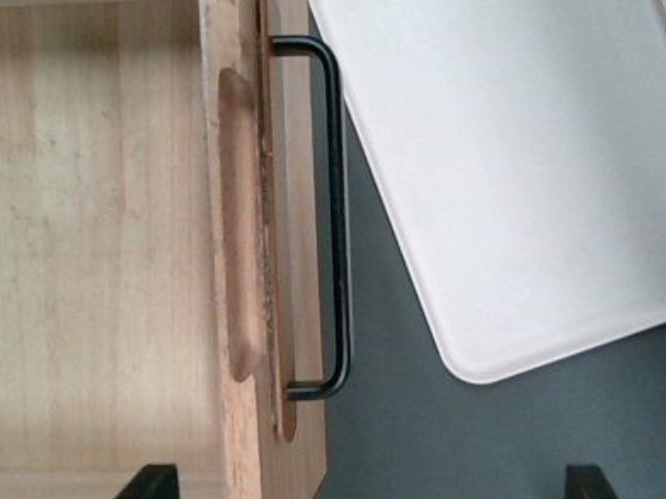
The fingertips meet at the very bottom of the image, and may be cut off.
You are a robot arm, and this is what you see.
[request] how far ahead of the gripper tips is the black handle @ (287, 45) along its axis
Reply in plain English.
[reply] The approach depth from the fingertips to the black handle @ (287, 45) is about 0.153m.
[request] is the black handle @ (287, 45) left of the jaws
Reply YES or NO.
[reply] YES
